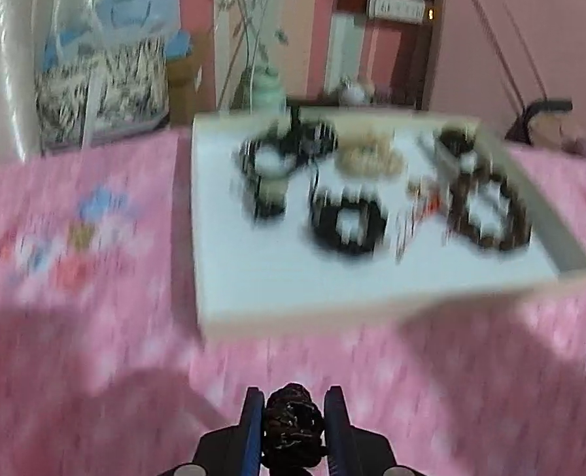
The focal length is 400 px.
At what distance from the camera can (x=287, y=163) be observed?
378 mm

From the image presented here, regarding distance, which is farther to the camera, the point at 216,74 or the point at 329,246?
the point at 216,74

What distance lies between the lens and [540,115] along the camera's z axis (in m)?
0.931

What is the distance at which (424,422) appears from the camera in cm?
21.2

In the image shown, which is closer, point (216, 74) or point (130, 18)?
point (130, 18)

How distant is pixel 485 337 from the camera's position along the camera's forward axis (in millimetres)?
260

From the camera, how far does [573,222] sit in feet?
1.187

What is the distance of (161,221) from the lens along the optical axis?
31.6 centimetres

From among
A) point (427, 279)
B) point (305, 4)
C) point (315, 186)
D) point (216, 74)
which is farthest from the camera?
point (216, 74)

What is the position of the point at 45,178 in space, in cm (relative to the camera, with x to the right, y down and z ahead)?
(-24.5, -6.8, 34.9)

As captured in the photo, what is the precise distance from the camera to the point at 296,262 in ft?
0.965

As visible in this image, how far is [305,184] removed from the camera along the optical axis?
359 millimetres

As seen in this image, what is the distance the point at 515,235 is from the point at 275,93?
2.486ft

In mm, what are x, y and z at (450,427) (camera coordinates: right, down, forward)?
(95, 110, 210)

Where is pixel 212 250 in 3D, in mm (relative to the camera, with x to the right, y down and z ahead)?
(-59, 9, 296)

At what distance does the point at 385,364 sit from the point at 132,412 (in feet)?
0.515

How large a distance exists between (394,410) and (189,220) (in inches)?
8.26

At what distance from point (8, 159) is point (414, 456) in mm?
545

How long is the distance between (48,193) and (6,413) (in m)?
0.213

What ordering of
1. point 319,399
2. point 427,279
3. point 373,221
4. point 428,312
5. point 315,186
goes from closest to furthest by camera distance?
point 319,399, point 428,312, point 427,279, point 373,221, point 315,186

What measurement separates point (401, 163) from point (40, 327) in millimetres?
339

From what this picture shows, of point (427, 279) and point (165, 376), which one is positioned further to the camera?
point (427, 279)

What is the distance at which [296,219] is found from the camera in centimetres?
32.7
